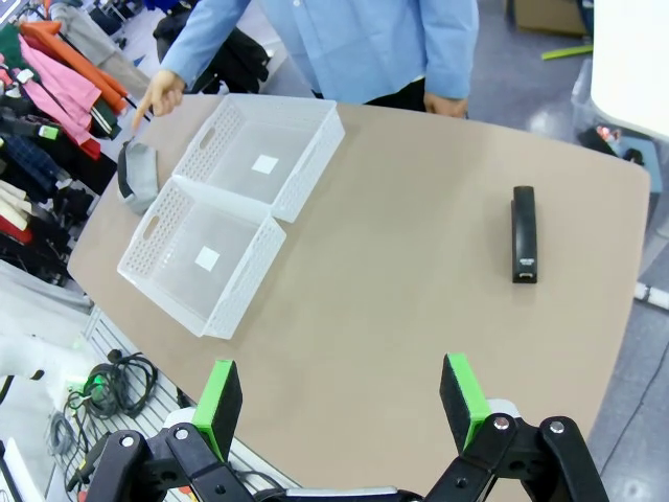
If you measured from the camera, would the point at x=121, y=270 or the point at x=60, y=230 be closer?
the point at x=121, y=270
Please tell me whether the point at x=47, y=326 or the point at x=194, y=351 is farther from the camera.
the point at x=47, y=326
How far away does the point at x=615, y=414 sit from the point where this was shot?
955 mm
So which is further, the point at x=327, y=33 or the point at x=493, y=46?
the point at x=493, y=46
